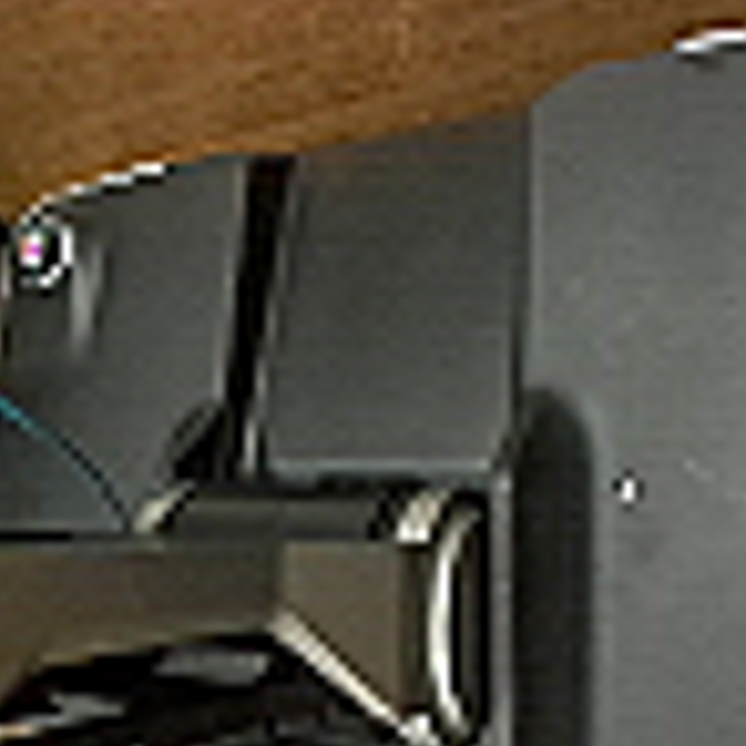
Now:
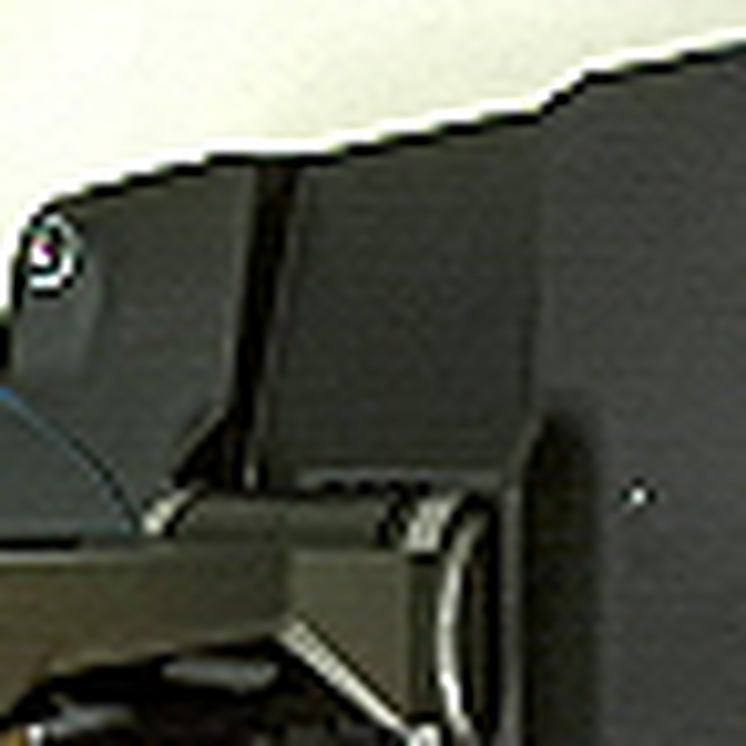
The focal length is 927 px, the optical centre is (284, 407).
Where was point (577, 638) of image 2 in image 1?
[568, 630]
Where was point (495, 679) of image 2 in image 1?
[486, 669]
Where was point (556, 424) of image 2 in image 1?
[547, 417]
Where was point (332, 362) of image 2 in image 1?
[325, 360]
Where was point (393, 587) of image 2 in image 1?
[384, 579]
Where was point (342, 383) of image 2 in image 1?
[335, 380]
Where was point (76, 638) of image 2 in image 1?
[67, 629]
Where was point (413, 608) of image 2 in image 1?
[404, 599]
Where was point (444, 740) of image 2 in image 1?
[435, 729]
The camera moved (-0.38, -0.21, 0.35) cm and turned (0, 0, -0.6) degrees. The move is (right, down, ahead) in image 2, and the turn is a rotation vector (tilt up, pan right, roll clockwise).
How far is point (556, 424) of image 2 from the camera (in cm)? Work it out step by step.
In image 1: (547, 417)
Lens distortion: small
Corrected for the turn = (547, 417) rotated by (0, 0, 0.6) degrees = (547, 420)
Disparity in x = 547 - 556 = -9 px, too small to triangulate
Depth by eye ≈ 46.0 cm
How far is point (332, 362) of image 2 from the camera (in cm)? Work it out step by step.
In image 1: (325, 360)
Lens distortion: small
Corrected for the turn = (325, 360) rotated by (0, 0, 0.6) degrees = (325, 360)
Disparity in x = 325 - 332 = -7 px, too small to triangulate
Depth by eye ≈ 59.2 cm
